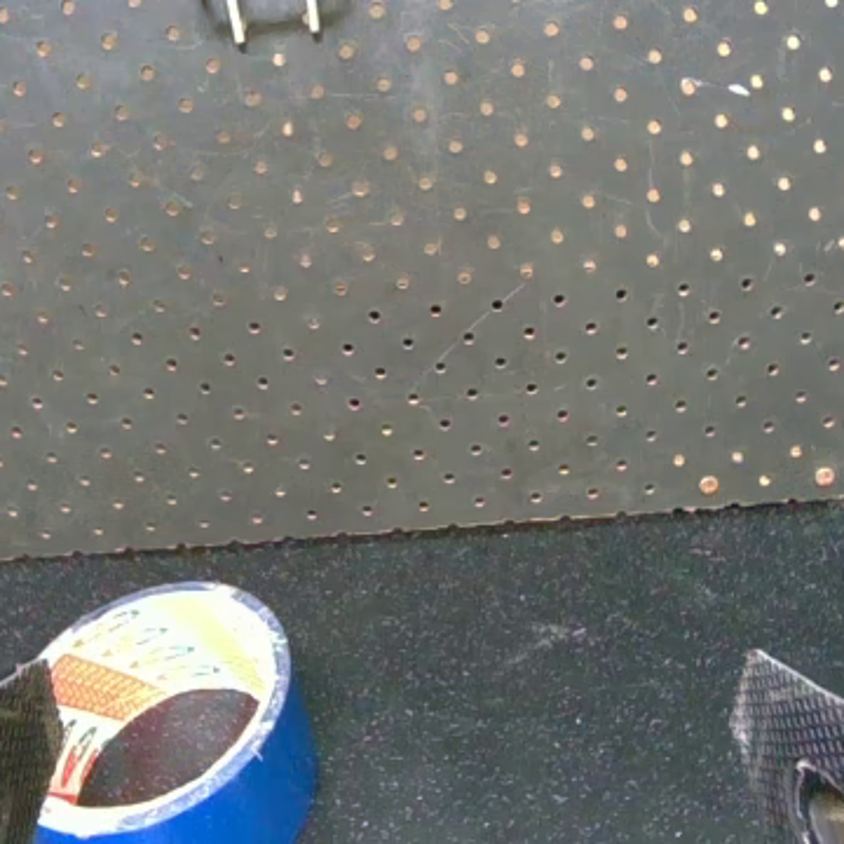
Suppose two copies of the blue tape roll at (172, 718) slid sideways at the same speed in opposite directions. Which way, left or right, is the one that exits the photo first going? left
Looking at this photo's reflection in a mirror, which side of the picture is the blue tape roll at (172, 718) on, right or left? right
